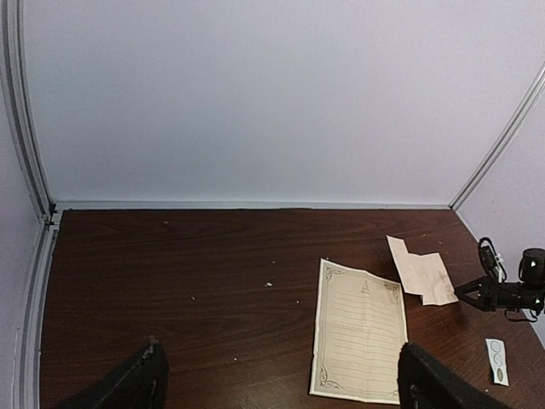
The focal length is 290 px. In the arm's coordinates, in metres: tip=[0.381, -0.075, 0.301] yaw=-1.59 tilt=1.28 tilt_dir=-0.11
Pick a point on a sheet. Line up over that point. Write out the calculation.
Sheet: at (360, 334)
Spot straight below the gripper: below the picture
Offset right in the picture ≈ 0.220 m
Offset up in the picture ≈ 0.159 m
Picture right, in the arm's axes = (cos(yaw), sin(yaw)) = (cos(-1.59), sin(-1.59)) = (-0.019, -1.000)
Picture up, in the arm's axes = (-sin(yaw), cos(yaw)) = (1.000, -0.019)
Move = offset right × picture right + offset up × picture up = 0.220 × (-0.019, -1.000) + 0.159 × (1.000, -0.019) = (0.155, -0.223) m
Target = tip + move = (0.381, -0.075) + (0.155, -0.223) = (0.536, -0.298) m
Distance to move = √(0.155² + (-0.223)²) = 0.272 m
Lined up before the move (within 0.02 m)? 0.272 ≥ 0.02, so no
